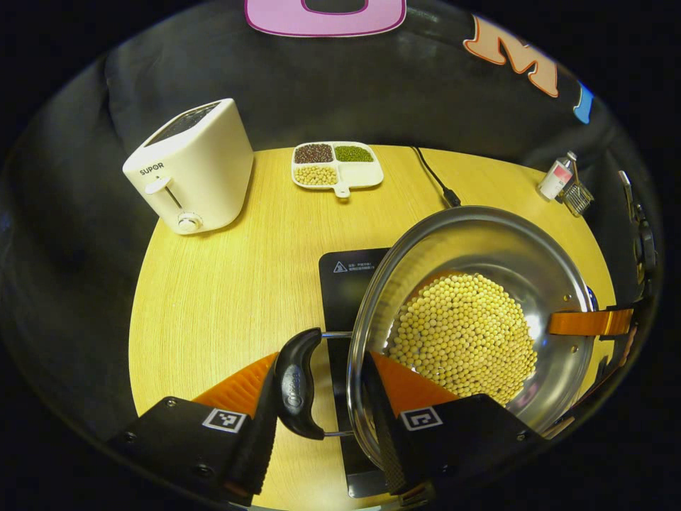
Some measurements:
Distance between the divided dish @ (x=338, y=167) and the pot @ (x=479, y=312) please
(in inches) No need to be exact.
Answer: Around 12 inches, point to point.
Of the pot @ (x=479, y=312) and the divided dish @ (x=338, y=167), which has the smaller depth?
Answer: The pot is closer to the camera.
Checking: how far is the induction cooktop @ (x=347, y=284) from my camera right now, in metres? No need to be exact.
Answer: It's roughly 0.20 metres from the lens.
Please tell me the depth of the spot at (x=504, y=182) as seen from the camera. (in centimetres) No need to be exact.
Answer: That's 43 centimetres.
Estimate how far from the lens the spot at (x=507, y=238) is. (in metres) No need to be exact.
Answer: It's 0.18 metres away.
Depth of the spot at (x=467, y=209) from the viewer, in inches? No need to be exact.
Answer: Estimated at 7 inches.
